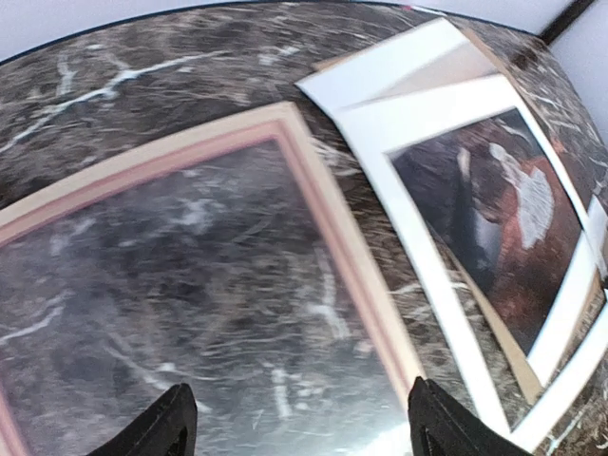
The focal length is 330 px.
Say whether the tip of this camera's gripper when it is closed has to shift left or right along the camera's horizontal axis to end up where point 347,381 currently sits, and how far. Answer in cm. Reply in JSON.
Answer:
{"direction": "right", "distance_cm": 3.5}

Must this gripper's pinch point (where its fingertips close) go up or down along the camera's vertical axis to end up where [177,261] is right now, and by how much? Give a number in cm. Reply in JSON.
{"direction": "up", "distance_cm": 3.1}

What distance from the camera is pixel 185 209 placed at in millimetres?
233

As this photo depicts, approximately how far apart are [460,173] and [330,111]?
0.459ft

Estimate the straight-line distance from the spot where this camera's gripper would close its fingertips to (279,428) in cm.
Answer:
14.1

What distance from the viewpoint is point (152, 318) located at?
0.680ft

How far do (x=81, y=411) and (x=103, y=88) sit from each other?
0.273 meters

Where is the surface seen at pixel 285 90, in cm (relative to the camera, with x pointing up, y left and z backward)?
(12.6, 1.0, -27.9)

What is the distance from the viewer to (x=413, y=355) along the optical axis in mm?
235

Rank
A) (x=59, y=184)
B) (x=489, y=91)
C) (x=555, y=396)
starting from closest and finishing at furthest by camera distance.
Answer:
(x=59, y=184) → (x=555, y=396) → (x=489, y=91)

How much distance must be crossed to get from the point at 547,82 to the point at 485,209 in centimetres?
36.2

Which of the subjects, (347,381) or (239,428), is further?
(347,381)

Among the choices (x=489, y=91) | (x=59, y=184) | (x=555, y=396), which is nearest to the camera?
(x=59, y=184)

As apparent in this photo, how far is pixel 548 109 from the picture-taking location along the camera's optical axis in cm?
37.8

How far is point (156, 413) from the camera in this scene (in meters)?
0.070

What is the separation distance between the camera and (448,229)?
0.878 feet

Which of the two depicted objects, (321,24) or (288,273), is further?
(321,24)

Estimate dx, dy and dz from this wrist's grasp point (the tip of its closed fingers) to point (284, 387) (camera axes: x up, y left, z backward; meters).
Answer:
(-0.057, 0.011, -0.119)

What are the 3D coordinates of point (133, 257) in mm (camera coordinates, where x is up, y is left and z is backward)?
(-21, 118, -216)

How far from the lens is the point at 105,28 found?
27.1cm

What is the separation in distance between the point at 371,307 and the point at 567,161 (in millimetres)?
386

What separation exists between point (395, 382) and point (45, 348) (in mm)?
270

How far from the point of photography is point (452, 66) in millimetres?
342

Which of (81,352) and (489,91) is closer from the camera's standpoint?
(81,352)

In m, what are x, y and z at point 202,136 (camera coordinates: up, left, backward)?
(0.075, 0.075, -0.249)

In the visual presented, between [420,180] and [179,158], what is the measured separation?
0.678 feet

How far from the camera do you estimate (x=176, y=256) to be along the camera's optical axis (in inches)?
8.76
